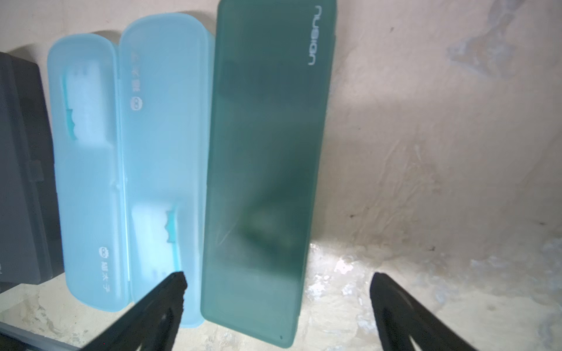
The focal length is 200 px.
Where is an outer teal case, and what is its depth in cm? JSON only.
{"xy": [131, 93], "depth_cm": 14.6}
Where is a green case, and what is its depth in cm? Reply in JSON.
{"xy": [276, 38], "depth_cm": 11.4}
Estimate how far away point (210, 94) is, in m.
0.138
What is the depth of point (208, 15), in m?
0.147
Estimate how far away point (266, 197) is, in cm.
12.6
